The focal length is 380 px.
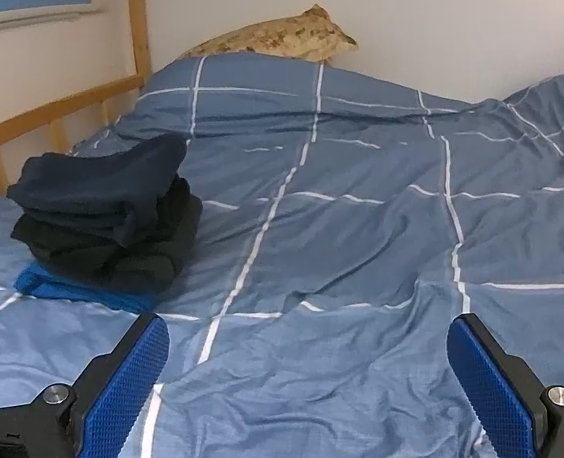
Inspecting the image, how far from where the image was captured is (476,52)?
111.5 cm

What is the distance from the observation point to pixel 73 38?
1.12 meters

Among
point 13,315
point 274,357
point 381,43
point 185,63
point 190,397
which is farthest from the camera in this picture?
point 381,43

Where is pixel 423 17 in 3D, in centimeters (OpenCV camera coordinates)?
(49.3, -74.4, 111.3)

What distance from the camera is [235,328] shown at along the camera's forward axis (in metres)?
0.42

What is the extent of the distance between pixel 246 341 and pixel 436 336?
0.670 ft

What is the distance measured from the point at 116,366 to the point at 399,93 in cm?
114.1

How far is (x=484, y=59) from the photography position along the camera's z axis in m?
1.12

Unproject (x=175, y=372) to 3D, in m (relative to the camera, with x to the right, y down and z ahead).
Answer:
(-0.113, 0.151, 0.367)

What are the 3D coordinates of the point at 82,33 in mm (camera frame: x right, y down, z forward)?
(-781, -730, 1161)

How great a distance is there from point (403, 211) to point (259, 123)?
20.29 inches

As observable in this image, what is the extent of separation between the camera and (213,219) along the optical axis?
63.9cm

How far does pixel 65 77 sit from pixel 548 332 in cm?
149.8

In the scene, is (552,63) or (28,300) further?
(552,63)

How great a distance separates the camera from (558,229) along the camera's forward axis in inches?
19.60

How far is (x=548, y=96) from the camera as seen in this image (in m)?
0.93

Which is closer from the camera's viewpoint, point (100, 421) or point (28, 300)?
point (100, 421)

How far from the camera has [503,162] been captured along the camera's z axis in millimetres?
706

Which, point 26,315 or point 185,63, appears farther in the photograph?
point 185,63

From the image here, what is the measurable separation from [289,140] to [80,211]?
1.965 feet

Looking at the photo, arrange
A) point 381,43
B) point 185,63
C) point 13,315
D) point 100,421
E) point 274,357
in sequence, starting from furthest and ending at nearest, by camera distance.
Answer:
point 381,43, point 185,63, point 13,315, point 274,357, point 100,421

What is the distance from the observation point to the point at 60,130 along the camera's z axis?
1.05 meters

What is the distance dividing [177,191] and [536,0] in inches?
54.80
